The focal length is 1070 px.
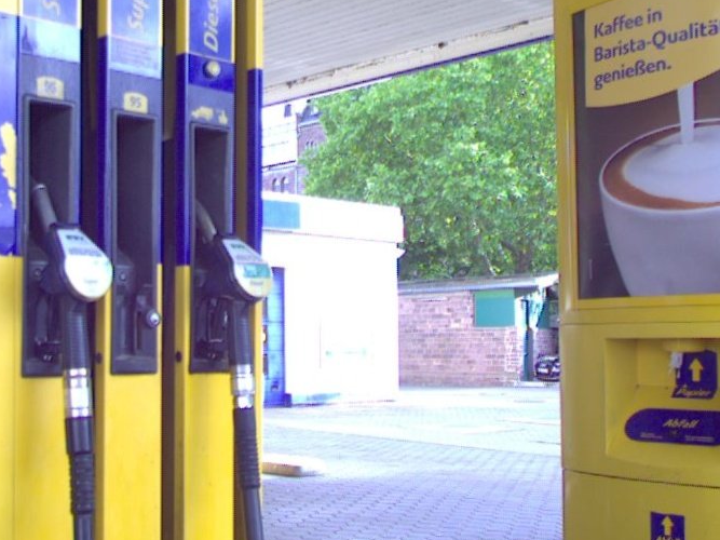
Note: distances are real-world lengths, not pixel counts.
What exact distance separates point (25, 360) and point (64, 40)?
784 inches

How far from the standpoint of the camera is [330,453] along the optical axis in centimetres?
1367

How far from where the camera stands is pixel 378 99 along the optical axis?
3898cm

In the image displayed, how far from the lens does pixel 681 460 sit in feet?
47.6

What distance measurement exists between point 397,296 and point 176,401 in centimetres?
1600

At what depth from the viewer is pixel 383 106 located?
39530mm

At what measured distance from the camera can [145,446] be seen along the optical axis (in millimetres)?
10189

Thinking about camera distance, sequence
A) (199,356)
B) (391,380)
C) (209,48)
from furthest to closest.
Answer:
(391,380) > (199,356) > (209,48)

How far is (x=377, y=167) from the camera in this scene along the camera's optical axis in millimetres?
38005

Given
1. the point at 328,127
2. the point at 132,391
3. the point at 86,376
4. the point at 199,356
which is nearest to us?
the point at 132,391

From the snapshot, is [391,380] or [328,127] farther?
[328,127]

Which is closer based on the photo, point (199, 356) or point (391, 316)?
point (199, 356)

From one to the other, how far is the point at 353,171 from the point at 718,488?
33536mm

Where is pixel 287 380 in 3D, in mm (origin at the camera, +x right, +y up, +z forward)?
(-1605, -2347, 23536)

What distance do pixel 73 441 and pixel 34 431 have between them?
2380 millimetres

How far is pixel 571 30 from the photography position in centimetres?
401

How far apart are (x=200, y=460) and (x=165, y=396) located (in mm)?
788

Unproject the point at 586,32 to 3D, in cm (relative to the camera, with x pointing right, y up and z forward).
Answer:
(78, 80, 397)

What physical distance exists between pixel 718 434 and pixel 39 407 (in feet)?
39.4

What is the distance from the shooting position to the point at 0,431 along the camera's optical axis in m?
16.6

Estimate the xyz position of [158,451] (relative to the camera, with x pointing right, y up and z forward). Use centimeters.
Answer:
(-195, -170, 1018)

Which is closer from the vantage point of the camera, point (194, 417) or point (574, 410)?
point (574, 410)

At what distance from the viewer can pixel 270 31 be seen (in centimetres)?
203
